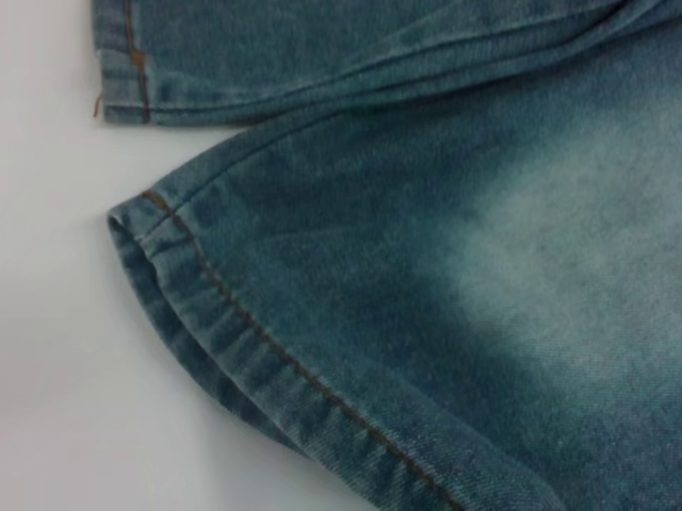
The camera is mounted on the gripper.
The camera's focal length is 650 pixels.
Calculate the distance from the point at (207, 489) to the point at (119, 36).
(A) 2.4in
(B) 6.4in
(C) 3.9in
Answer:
(B) 6.4in
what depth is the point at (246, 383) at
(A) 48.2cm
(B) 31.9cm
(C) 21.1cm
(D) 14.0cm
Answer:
(C) 21.1cm
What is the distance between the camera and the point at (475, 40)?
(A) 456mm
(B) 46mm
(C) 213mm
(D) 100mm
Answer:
(C) 213mm
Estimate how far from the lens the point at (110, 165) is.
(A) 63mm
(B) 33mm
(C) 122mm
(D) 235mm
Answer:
(D) 235mm
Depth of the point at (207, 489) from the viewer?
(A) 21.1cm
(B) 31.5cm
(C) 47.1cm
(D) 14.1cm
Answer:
(A) 21.1cm
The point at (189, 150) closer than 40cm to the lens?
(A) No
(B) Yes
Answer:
(B) Yes
